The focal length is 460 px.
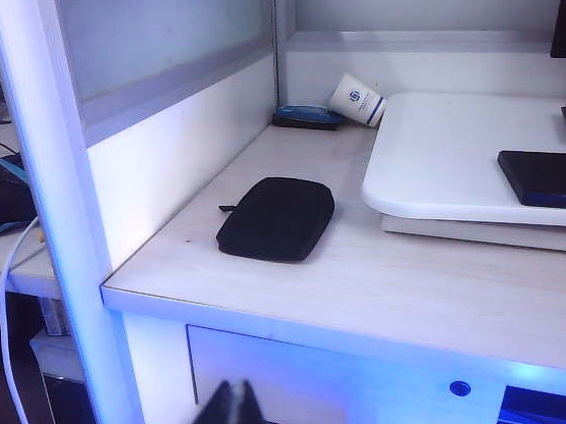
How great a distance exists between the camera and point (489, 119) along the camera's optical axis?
686 millimetres

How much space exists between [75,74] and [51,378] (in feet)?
1.646

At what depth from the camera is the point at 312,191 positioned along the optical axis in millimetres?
544

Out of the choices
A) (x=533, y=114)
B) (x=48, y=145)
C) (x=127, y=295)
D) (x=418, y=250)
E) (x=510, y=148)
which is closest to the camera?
(x=48, y=145)

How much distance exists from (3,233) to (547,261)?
0.584m

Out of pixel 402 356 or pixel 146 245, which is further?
pixel 146 245

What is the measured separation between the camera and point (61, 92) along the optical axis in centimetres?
35.8

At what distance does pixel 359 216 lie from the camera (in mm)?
552

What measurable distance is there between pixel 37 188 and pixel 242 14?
480 mm

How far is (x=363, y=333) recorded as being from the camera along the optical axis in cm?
37.8

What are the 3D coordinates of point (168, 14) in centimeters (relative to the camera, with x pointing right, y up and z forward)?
(-13.0, 22.5, 52.6)

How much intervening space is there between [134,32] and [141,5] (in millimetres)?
32

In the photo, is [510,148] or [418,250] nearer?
[418,250]

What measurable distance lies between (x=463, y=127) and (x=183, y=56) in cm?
39.4

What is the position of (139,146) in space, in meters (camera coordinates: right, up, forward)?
(-0.148, 0.068, 0.477)

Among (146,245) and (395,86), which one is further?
(395,86)

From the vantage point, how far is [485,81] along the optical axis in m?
0.815

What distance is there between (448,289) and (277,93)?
0.611 meters

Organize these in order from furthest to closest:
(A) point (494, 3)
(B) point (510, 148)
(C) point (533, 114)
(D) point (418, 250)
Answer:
1. (A) point (494, 3)
2. (C) point (533, 114)
3. (B) point (510, 148)
4. (D) point (418, 250)

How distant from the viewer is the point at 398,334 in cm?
37.7

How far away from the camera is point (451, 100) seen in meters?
0.789

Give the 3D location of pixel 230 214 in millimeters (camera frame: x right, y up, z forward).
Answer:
(-58, -3, 514)

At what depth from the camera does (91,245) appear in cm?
42.3
